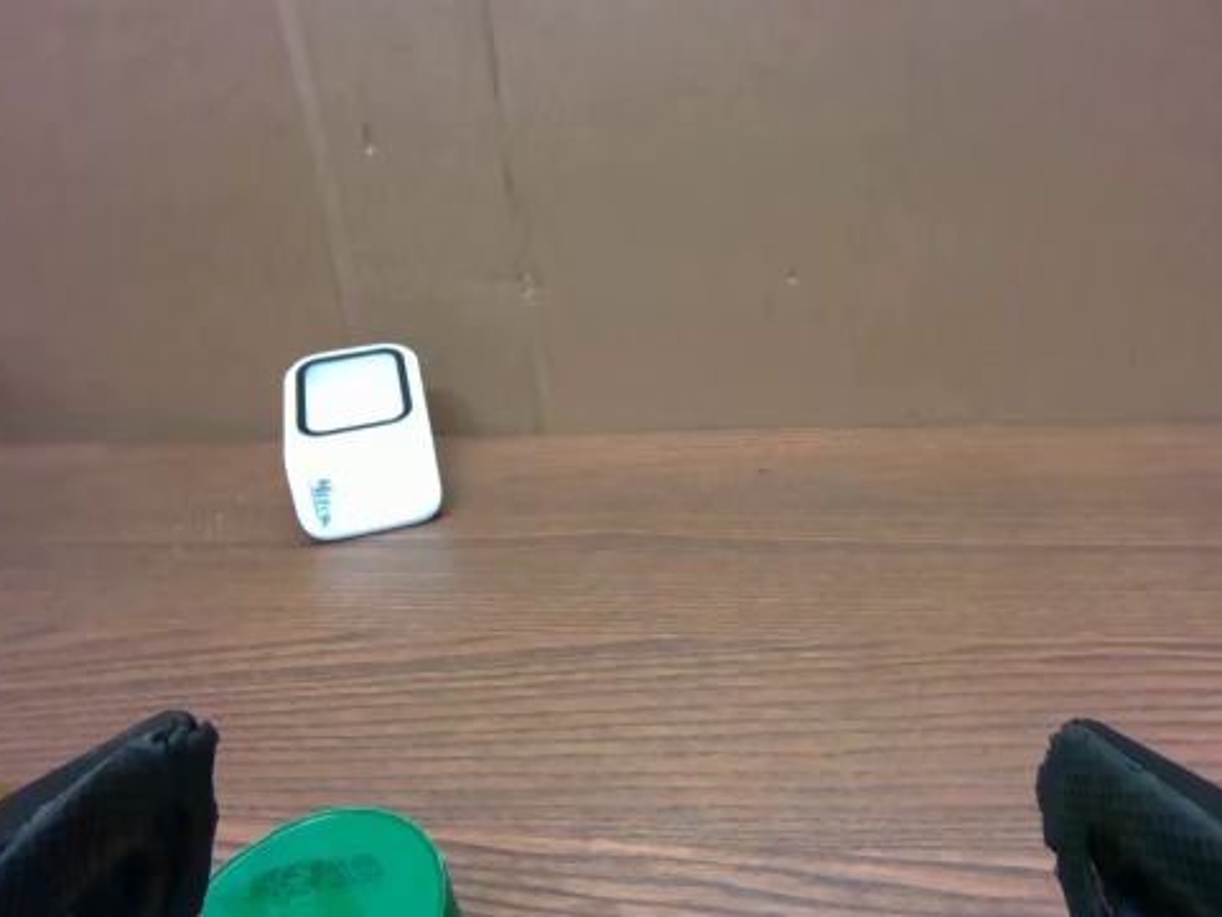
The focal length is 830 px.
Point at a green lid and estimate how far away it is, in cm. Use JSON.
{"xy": [347, 864], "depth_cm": 20.7}
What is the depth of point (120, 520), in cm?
57.2
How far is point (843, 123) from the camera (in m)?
0.531
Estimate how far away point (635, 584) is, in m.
0.457
